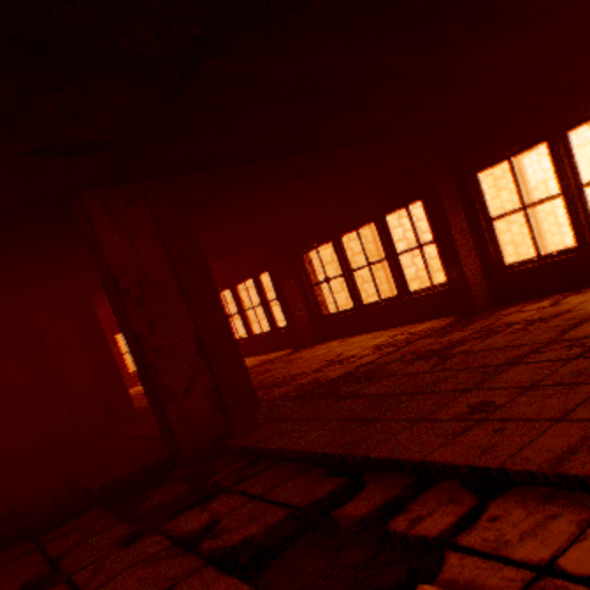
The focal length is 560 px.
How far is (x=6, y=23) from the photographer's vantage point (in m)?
2.79

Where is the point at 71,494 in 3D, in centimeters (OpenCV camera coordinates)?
(-213, 196, 562)

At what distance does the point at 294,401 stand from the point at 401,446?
2997 millimetres

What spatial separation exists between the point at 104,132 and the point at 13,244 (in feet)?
9.83

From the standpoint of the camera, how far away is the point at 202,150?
18.0ft

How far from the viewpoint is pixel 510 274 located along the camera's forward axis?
7840 mm

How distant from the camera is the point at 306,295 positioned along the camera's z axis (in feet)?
40.7

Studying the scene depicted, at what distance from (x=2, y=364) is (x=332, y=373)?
5546 mm

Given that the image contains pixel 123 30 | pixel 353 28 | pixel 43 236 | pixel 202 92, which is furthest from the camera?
pixel 43 236

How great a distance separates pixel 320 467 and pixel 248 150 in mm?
3436

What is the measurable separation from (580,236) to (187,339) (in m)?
4.94

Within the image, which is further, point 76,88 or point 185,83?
point 185,83

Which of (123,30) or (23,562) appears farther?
(23,562)

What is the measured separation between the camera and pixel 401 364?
20.1 ft

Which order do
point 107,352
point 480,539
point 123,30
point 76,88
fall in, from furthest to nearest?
point 107,352, point 76,88, point 123,30, point 480,539

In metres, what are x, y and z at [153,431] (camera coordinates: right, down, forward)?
(-1.89, 1.90, 7.89)

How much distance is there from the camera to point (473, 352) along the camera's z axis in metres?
5.38

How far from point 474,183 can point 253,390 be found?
14.7 ft

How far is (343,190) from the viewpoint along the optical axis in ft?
33.5

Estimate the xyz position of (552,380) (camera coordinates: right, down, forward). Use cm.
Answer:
(173, 57, 355)

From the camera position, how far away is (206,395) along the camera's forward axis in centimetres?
576

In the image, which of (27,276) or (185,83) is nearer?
(185,83)

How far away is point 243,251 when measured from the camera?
11937 millimetres
